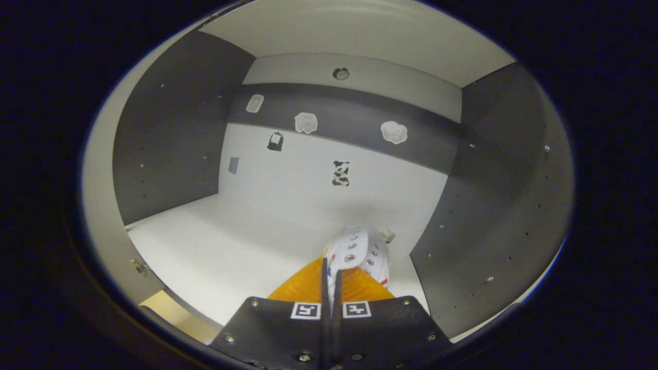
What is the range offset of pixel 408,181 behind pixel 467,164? About 0.079 m further away.
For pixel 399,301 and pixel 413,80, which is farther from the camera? Pixel 413,80 is the farther one.
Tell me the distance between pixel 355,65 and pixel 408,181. Close to 0.277 m.
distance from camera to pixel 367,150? Its depth is about 0.275 m.
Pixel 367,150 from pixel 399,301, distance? Somewhere around 0.258 m.
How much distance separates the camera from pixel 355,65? Around 0.231 m.
